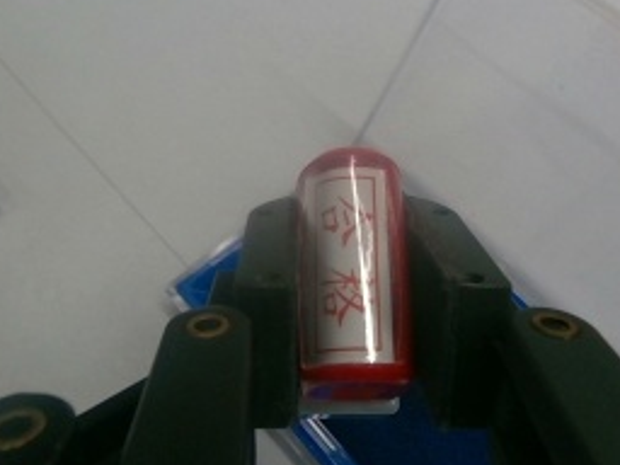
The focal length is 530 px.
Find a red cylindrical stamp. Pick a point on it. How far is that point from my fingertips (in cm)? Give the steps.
Where the fingertips would meet: pixel (342, 253), depth ≈ 11.2 cm
Red cylindrical stamp: pixel (354, 279), depth ≈ 9.1 cm
Ahead = object depth - fingertip depth = 9.1 - 11.2 = -2.1 cm
Right of the fingertips ≈ 0.0 cm
Down from the fingertips ≈ 0.3 cm
Distance = sqrt(ahead^2 + right^2 + down^2) = sqrt((-2.1)^2 + 0.0^2 + 0.3^2) = 2.1 cm
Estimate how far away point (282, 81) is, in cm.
23.1
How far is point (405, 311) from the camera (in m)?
0.091
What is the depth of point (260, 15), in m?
0.249
